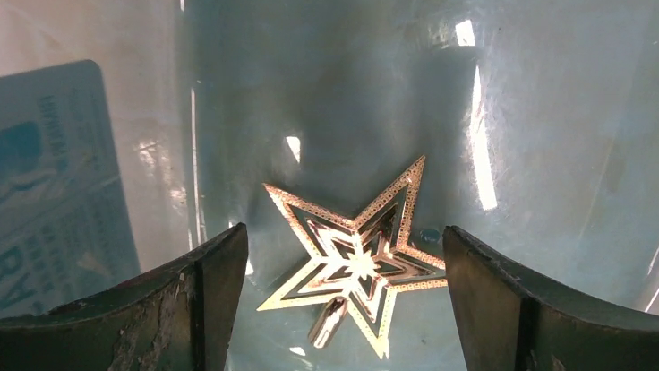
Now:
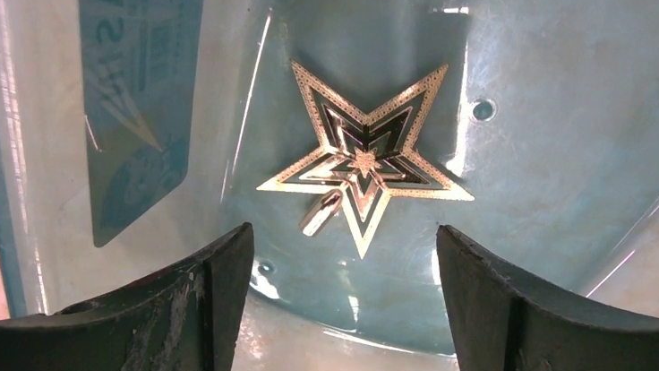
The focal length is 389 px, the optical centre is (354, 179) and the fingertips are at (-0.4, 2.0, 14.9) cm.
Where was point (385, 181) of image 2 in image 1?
[388, 279]
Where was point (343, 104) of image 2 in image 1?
[326, 214]
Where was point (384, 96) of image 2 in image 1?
[366, 199]
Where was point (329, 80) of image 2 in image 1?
[306, 195]
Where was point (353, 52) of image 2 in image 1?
[325, 164]
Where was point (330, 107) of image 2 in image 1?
[314, 219]
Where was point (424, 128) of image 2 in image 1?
[415, 221]
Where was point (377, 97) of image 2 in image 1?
[356, 203]
